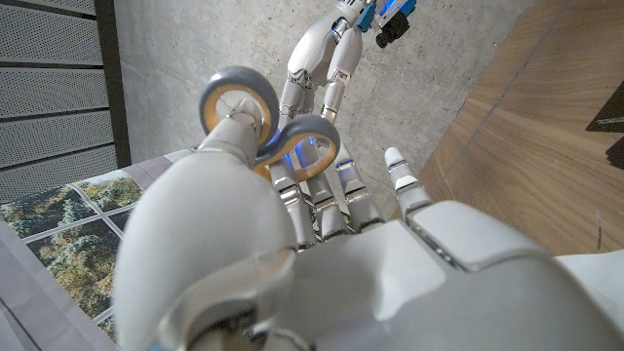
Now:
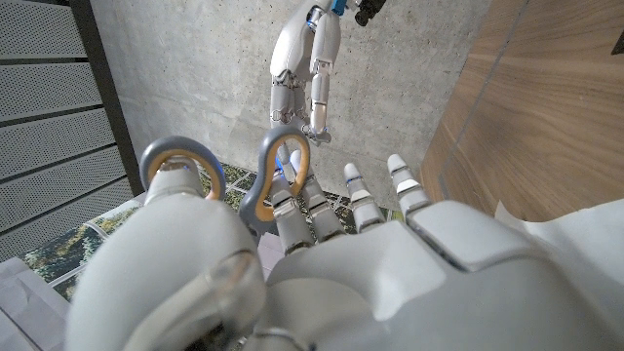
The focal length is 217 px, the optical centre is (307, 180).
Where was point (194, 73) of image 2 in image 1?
[204, 56]
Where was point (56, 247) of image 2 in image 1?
[34, 203]
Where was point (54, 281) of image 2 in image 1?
[28, 237]
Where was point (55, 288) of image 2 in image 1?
[28, 245]
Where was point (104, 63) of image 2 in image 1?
[112, 25]
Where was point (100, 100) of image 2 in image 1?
[101, 62]
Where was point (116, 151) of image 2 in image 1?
[108, 116]
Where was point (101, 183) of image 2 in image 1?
[87, 146]
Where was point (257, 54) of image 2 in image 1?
[271, 52]
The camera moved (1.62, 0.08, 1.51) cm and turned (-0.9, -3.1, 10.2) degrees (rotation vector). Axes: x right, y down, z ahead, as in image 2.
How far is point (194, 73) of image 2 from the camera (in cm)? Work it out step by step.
Same point in image 1: (204, 56)
Lens distortion: small, but non-square pixels can throw off triangulation
Depth by eye ≈ 95.7 cm
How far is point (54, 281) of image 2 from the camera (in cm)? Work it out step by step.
Same point in image 1: (28, 237)
Lens distortion: small, but non-square pixels can throw off triangulation
Depth by eye ≈ 41.0 cm
